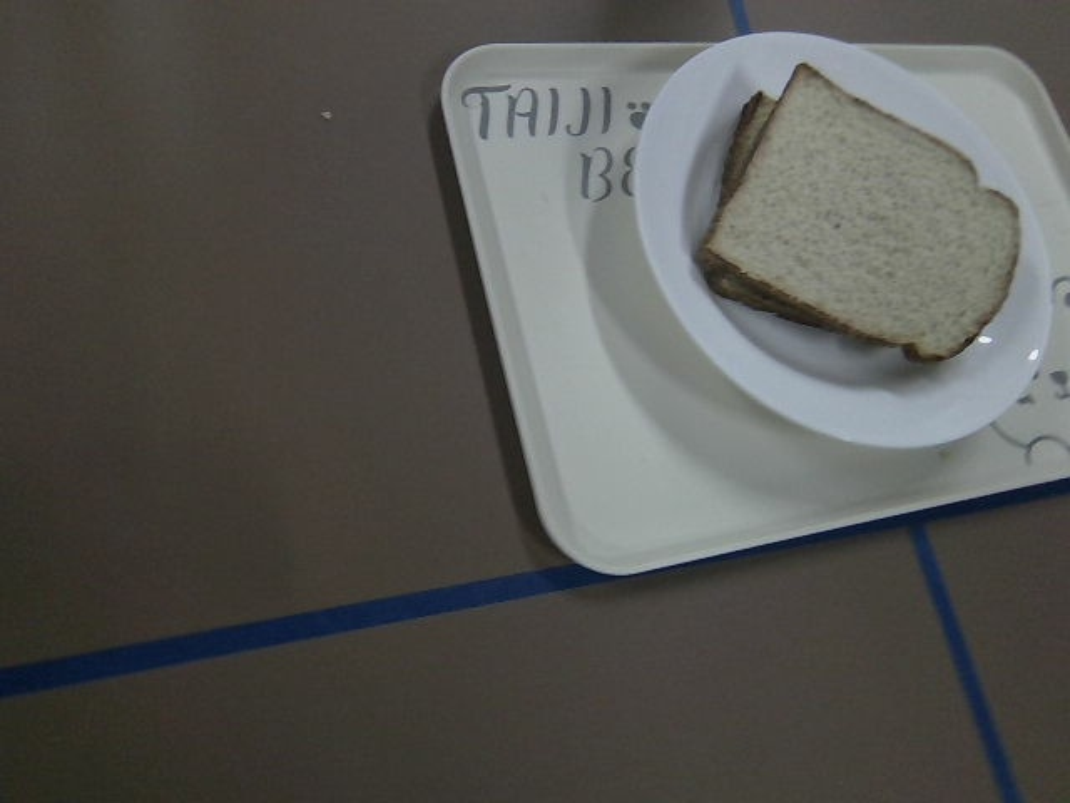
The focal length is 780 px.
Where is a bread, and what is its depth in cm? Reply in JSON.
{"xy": [856, 226], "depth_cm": 37.0}
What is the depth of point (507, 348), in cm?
34.2
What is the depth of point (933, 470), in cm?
38.4
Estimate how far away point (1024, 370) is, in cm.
39.5
